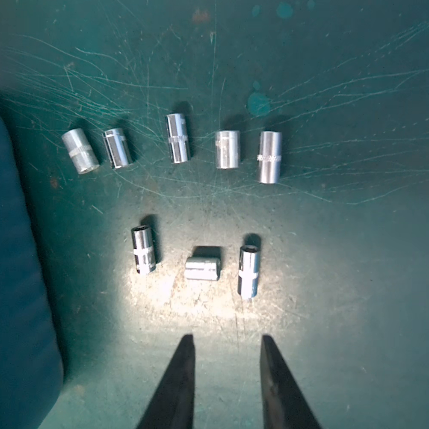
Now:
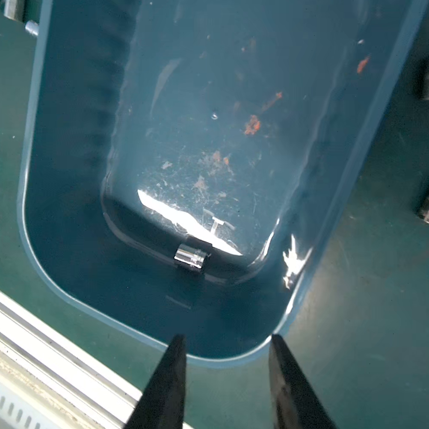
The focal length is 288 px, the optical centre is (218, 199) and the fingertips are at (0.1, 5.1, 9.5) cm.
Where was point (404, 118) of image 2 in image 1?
[87, 192]
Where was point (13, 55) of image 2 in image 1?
out of view
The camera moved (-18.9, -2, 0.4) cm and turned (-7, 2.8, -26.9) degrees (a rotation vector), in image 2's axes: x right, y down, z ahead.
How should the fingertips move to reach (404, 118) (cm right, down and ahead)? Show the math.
Same point in image 1: (87, 192)
Lens distortion: small
Without the rotation = (87, 192) rotated by (7, -2.8, 26.9) degrees = (93, 92)
Shift in x = 93 - 404 = -311 px
Pixels from centre = 93 - 218 = -125 px
Depth = (focal length * move right - pixels from centre * move ahead) / shift = (288 * (-18.9) - (-125) * 0.4) / (-311) = (-5443.2 - (-50)) / (-311) = -5393.2 / (-311) = 17.3 cm
Right of the camera: about 11.2 cm
Down from the camera: about -4.5 cm
From the fingertips = (right, down, depth) - fingertips = (11.2, -4.5, 17.3) - (0.1, 5.1, 9.5) = (11.1, -9.6, 7.8) cm
Between the fingers? no
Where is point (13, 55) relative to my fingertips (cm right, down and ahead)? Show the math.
Same point in image 1: out of view, so can't triangulate
Estimated depth: about 22.0 cm
Right of the camera: about -15.7 cm
Down from the camera: about -10.3 cm
From the fingertips = (right, down, depth) - fingertips = (-15.7, -10.3, 22.0) - (0.1, 5.1, 9.5) = (-15.8, -15.4, 12.5) cm
Between the fingers? no
